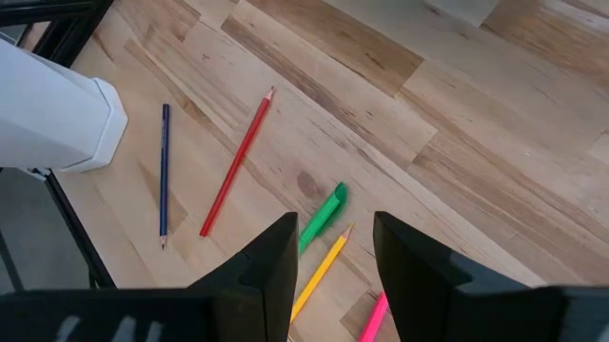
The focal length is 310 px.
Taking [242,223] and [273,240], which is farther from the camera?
[242,223]

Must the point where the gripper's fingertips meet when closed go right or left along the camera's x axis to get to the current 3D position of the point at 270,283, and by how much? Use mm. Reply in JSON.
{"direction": "left", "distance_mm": 18}

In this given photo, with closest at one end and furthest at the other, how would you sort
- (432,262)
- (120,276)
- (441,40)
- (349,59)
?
1. (432,262)
2. (441,40)
3. (349,59)
4. (120,276)

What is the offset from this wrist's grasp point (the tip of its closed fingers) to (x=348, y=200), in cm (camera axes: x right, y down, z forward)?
(2.4, 0.7, 16.5)

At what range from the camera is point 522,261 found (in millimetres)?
220

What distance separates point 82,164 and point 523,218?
0.47m

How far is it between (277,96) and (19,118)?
0.25m

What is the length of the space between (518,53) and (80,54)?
0.58m

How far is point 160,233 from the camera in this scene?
34.5 cm

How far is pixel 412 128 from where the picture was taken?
264 millimetres

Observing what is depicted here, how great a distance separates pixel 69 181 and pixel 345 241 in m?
0.40

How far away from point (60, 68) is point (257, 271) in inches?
16.82

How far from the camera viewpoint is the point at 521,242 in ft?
0.73

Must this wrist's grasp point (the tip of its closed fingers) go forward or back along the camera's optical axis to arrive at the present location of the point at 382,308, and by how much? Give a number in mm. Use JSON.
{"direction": "forward", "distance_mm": 136}

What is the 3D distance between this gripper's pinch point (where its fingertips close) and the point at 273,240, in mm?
35

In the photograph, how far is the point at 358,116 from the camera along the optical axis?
0.28 meters

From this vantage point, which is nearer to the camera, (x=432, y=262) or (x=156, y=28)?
(x=432, y=262)

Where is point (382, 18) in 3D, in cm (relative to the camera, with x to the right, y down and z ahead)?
(6.8, -14.6, 29.0)

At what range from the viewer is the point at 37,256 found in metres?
1.47

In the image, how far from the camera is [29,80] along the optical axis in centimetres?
29.8

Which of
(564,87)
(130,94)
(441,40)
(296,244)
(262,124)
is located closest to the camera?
(296,244)

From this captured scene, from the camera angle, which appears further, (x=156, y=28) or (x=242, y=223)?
(x=156, y=28)

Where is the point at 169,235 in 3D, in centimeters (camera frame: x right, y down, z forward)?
(-15.7, 7.0, 34.4)

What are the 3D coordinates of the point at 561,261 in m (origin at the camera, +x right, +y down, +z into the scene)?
(0.174, 0.062, 0.212)

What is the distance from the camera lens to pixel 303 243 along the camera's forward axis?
0.907 feet

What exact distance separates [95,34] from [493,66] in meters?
0.54

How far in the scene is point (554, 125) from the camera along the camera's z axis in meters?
0.23
